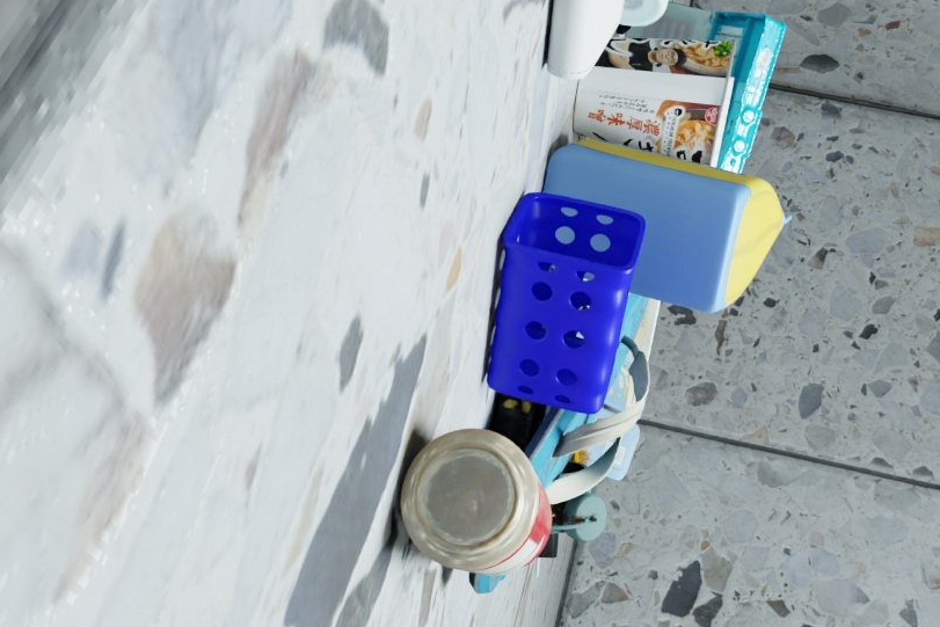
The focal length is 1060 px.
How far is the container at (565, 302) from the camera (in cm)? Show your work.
Edges: (583, 200), (537, 403)
True span ~ 13.7 cm
Span in pixels = sqrt((583 - 537)**2 + (403 - 200)**2) = 208 px
Distance = focal length * true span / span in pixels = 1060 * 13.7 / 208 = 69.8 cm
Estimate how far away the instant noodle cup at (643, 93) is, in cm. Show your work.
Edges: (574, 102), (729, 102)
True span ~ 13.5 cm
Span in pixels = 729 - 574 = 155 px
Distance = focal length * true span / span in pixels = 1060 * 13.5 / 155 = 92.3 cm
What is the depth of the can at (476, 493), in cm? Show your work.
Edges: (399, 502), (550, 502)
True span ~ 8.2 cm
Span in pixels = 550 - 399 = 151 px
Distance = focal length * true span / span in pixels = 1060 * 8.2 / 151 = 57.6 cm
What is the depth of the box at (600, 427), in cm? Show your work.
Edges: (644, 350), (590, 466)
True span ~ 12.2 cm
Span in pixels = sqrt((644 - 590)**2 + (466 - 350)**2) = 128 px
Distance = focal length * true span / span in pixels = 1060 * 12.2 / 128 = 101.0 cm
